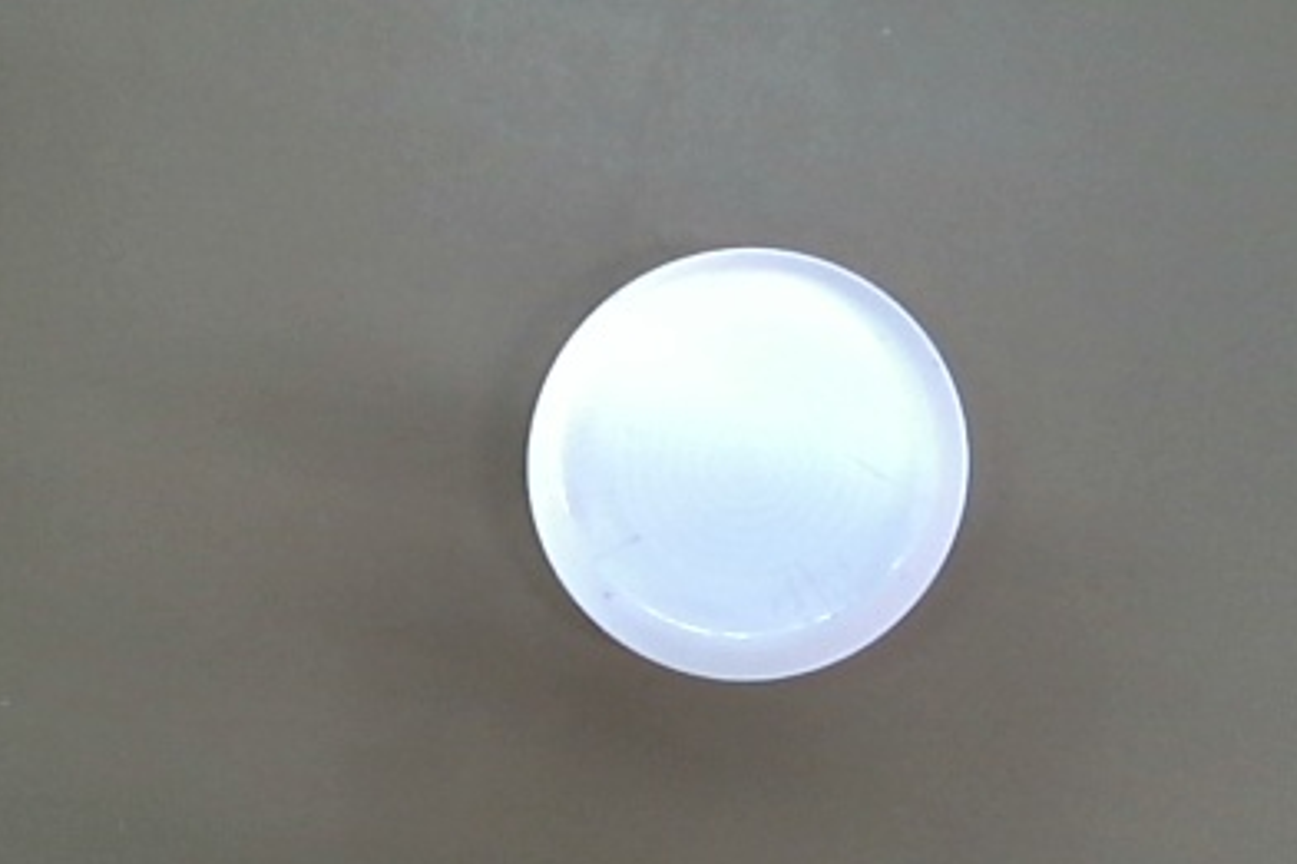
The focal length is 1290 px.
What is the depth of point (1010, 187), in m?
0.53
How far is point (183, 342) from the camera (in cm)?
55.4
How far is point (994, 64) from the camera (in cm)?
52.4
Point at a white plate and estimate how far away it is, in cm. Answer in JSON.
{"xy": [746, 438], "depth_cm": 55.0}
